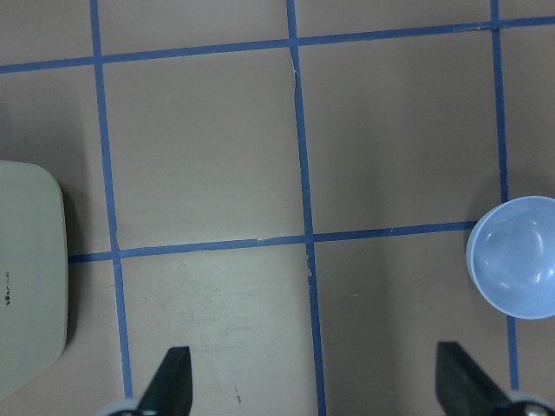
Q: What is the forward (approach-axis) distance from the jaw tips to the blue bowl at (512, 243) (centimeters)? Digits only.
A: 32
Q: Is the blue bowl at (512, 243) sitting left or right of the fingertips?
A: right
